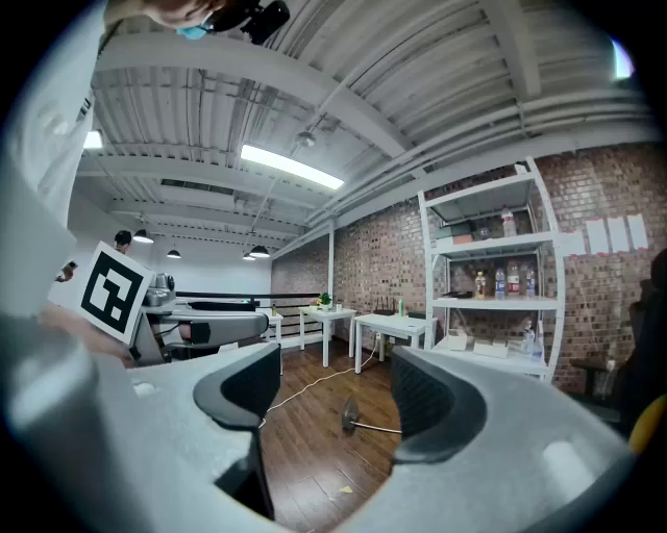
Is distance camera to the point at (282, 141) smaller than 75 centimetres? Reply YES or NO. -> NO
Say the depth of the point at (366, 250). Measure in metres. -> 2.594 metres
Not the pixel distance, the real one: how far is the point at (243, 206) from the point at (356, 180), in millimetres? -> 2266 millimetres
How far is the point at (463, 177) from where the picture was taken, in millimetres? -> 1399 millimetres
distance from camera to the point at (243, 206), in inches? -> 110.0 inches
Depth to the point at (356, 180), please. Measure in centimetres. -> 251.2 centimetres
